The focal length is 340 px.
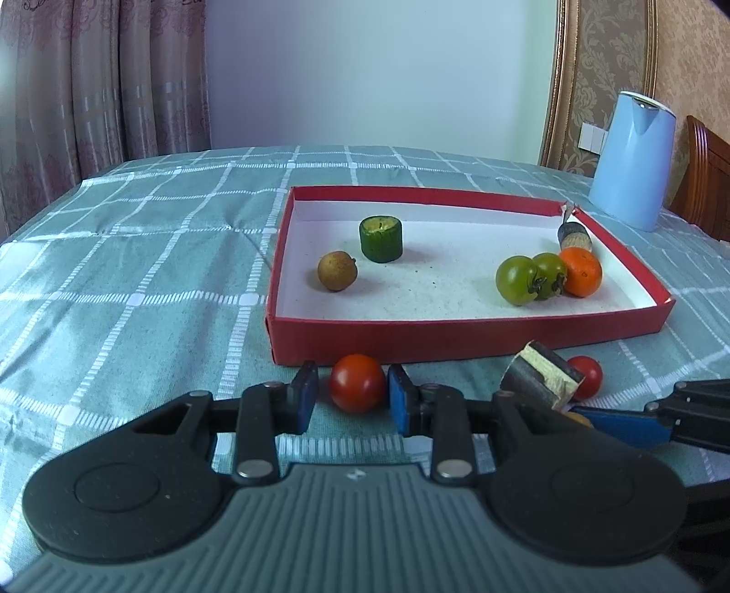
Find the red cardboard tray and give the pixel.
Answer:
(456, 335)

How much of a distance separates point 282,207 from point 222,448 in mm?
270

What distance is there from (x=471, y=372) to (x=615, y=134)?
55.5 centimetres

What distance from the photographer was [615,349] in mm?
194

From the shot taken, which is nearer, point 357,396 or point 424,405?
point 424,405

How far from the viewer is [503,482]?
0.053 metres

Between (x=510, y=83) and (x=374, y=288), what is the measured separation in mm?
1065

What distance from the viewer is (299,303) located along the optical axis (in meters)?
0.217

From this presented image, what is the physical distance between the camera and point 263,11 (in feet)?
2.836

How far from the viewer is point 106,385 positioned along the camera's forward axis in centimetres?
14.7

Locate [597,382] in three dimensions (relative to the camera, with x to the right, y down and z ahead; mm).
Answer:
(135, 52, 150)

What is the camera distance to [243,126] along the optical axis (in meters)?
1.131

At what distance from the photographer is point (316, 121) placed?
3.586ft

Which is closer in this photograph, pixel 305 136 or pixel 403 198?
pixel 403 198

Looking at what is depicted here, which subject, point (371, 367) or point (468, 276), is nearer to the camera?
point (371, 367)

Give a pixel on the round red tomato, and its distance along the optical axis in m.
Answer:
(357, 383), 0.142 m

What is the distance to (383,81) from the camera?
0.979 m

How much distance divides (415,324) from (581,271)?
16.9 cm

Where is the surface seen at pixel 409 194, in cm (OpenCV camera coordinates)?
(5.2, -9.2, 31.8)
